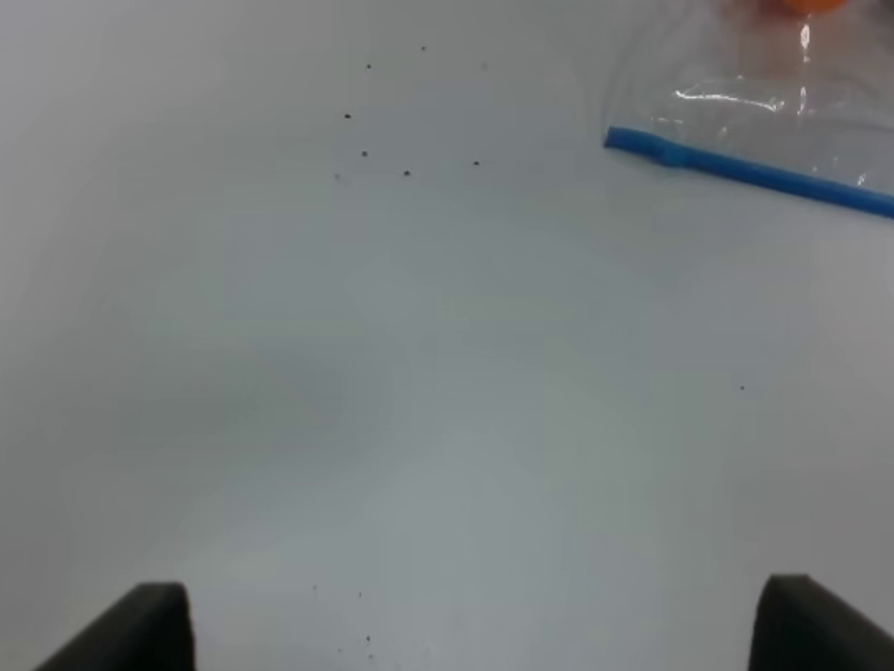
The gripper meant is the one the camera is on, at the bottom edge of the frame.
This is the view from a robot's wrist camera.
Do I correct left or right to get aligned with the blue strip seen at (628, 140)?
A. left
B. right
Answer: B.
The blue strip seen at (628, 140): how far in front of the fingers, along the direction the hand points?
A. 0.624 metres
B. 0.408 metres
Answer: B.
